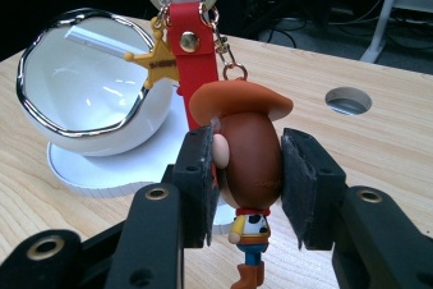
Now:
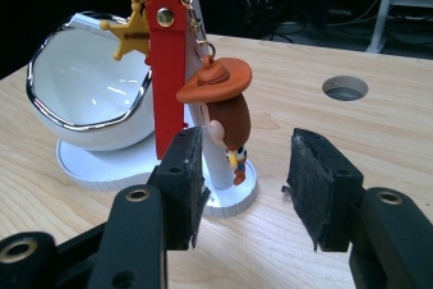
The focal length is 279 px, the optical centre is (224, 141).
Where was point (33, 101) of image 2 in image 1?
[23, 103]
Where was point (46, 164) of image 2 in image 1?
[36, 164]
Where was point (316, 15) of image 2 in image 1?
[317, 13]
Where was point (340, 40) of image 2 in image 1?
[340, 39]
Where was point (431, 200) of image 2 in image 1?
[431, 227]
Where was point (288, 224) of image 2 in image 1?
[285, 245]
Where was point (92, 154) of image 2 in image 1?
[85, 158]
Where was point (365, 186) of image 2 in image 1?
hidden
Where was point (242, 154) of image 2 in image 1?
moved
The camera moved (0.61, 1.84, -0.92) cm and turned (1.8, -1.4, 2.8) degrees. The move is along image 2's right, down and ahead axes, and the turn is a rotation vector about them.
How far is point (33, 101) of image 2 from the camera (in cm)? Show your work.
Same point in image 1: (23, 103)
Lens distortion: small
Without the rotation = (23, 103) rotated by (-1.8, 1.4, -2.8) degrees = (32, 122)
Disparity in y = 122 - 101 = 21 px
Pixels from centre = 122 - 141 = -19 px
Depth = (focal length × move down - pixels from centre × move ahead) / disparity = (279 × 1.84 - (-19) × (-0.92)) / 21 = (513.36 - 17.48) / 21 = 495.88 / 21 = 23.6 cm
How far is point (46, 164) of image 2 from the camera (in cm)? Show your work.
Same point in image 1: (36, 164)
Lens distortion: small
Without the rotation = (36, 164) rotated by (-1.8, 1.4, -2.8) degrees = (47, 181)
Disparity in y = 181 - 164 = 17 px
Pixels from centre = 181 - 141 = 40 px
Depth = (focal length × move down - pixels from centre × move ahead) / disparity = (279 × 1.84 - 40 × (-0.92)) / 17 = (513.36 - (-36.8)) / 17 = 550.16 / 17 = 32.4 cm
